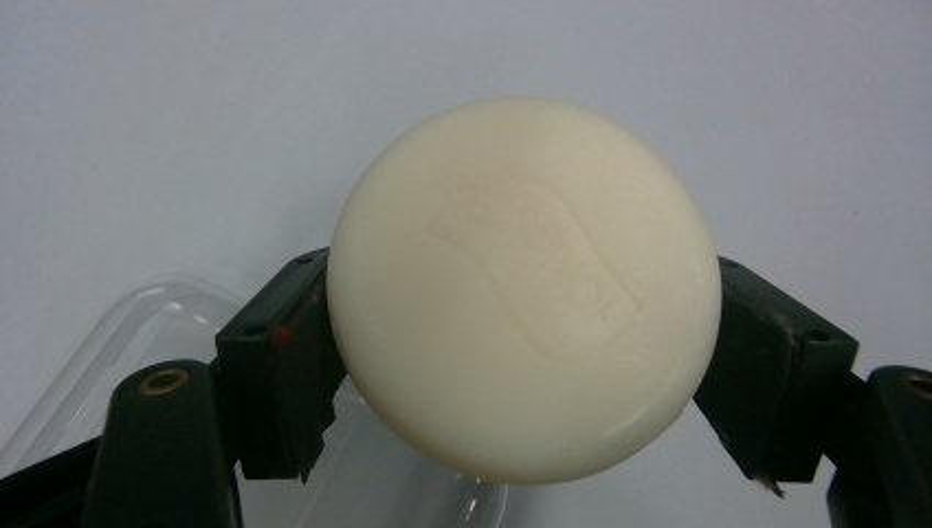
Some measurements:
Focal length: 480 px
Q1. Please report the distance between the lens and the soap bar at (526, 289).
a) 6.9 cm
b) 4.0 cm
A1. a

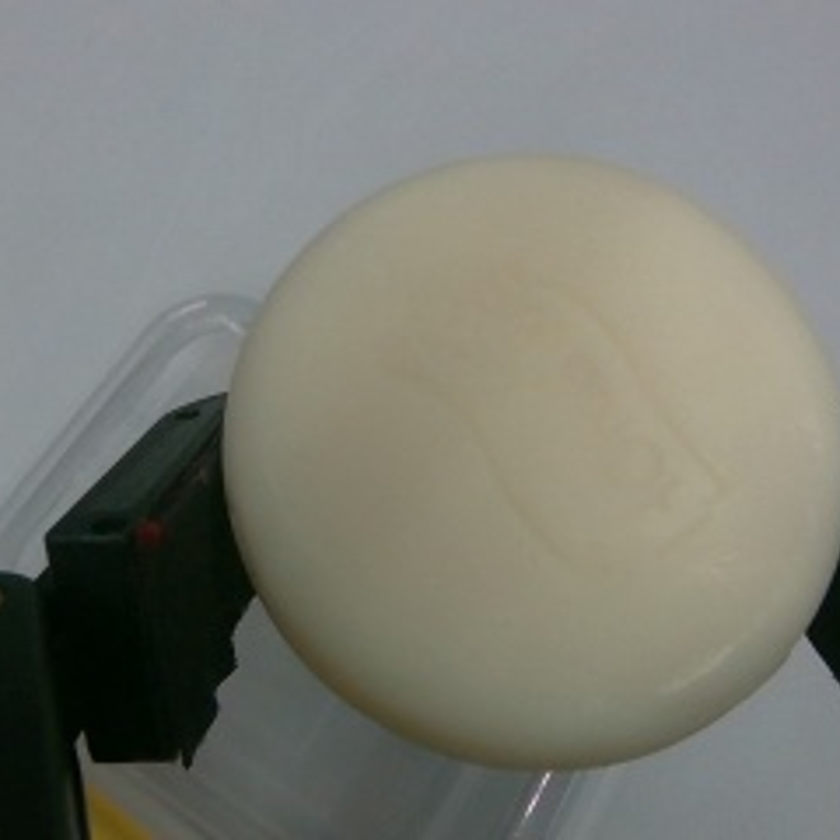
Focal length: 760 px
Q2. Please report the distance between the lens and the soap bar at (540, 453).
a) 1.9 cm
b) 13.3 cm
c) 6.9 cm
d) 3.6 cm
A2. c

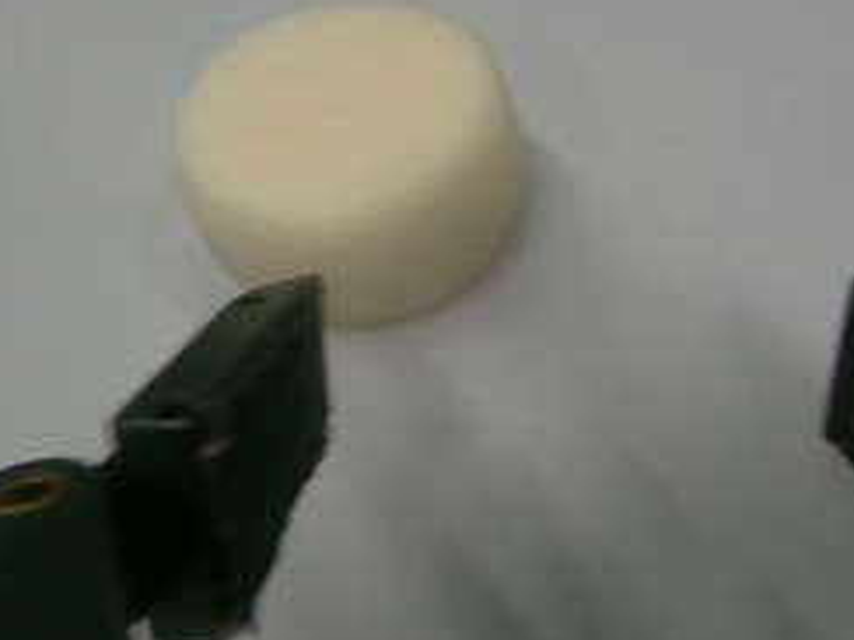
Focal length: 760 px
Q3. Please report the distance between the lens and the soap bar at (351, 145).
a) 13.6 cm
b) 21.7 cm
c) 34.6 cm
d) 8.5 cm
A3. a

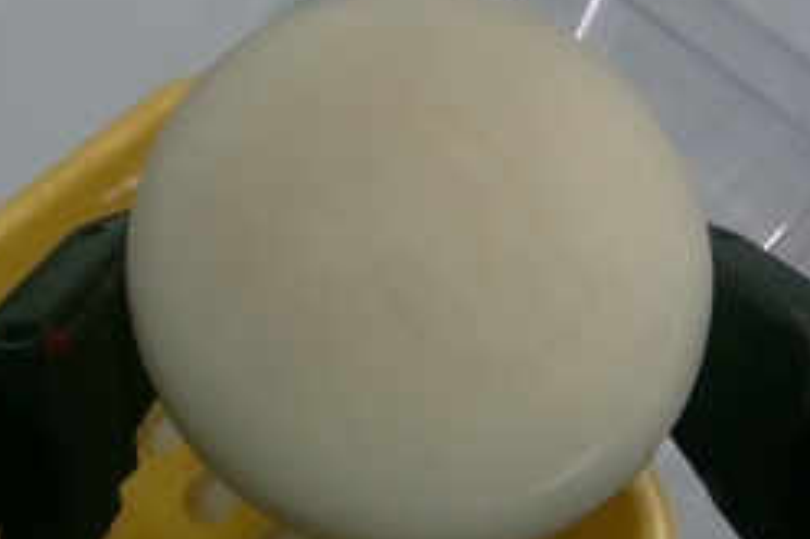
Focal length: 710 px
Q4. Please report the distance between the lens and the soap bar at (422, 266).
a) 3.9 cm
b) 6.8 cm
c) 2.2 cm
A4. b

